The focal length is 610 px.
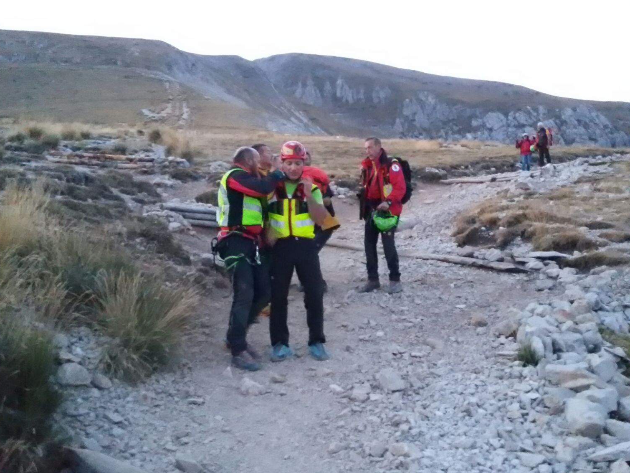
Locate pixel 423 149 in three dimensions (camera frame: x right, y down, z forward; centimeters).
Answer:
(494, -397, 2798)

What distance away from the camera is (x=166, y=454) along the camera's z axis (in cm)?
417

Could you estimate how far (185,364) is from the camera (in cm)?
549

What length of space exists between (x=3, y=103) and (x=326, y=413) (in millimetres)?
51008

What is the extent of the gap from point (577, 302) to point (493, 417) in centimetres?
265

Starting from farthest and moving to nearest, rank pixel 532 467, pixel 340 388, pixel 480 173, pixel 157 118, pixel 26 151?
pixel 157 118 > pixel 480 173 > pixel 26 151 > pixel 340 388 > pixel 532 467

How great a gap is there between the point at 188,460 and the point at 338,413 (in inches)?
53.0

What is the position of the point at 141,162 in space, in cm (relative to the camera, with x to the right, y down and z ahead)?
(-460, -196, 1636)

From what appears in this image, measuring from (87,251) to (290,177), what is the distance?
2086mm

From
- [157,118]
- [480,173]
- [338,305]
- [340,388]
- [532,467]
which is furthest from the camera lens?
[157,118]

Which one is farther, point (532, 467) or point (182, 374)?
point (182, 374)

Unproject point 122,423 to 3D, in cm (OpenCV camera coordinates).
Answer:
(-136, 132, 437)

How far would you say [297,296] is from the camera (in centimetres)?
790

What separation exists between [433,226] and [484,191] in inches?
148

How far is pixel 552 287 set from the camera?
7929mm

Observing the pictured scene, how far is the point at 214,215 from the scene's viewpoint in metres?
10.9

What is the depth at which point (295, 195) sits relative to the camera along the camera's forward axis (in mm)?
5741

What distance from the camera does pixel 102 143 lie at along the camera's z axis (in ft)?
66.2

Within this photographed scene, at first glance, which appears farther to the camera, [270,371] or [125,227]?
[125,227]

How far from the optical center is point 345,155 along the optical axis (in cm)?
2407

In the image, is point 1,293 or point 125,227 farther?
point 125,227

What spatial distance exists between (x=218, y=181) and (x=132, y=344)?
930 centimetres

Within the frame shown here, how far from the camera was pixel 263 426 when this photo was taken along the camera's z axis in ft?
15.4
